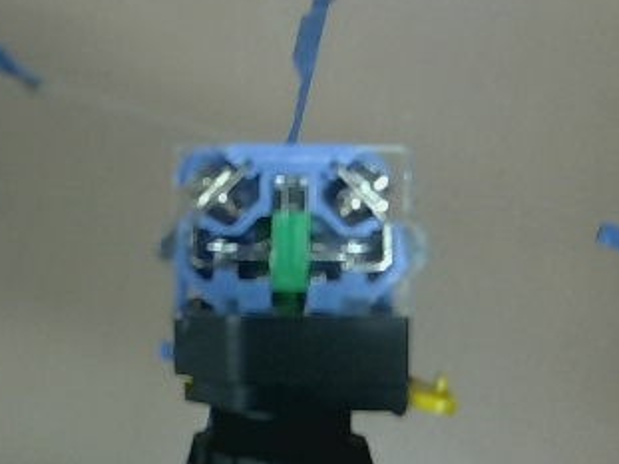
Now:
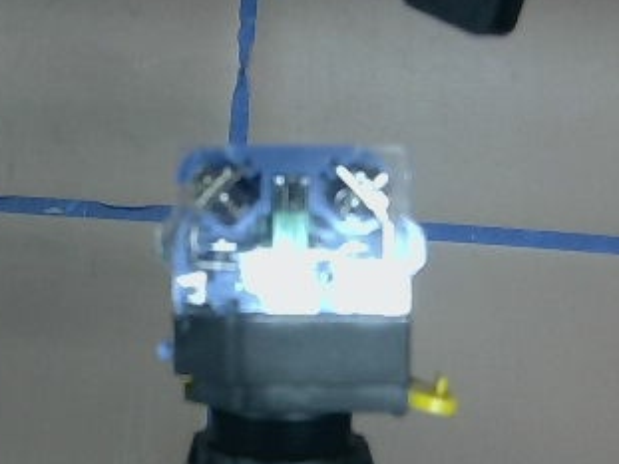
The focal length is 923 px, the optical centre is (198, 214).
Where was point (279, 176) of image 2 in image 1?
moved
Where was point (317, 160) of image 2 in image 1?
moved
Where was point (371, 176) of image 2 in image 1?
moved
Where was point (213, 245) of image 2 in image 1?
moved
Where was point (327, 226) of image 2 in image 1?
moved
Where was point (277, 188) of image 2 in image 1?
moved
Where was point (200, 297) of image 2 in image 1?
moved
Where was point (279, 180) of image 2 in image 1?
moved
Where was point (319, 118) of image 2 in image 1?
out of view
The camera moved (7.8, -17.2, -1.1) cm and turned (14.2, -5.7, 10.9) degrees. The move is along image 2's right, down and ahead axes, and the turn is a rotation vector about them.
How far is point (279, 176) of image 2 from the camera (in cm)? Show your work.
In image 1: it moved, so can't triangulate
Depth by eye: about 13.2 cm
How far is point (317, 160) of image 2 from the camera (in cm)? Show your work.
In image 1: it moved, so can't triangulate
Depth by eye: about 13.2 cm
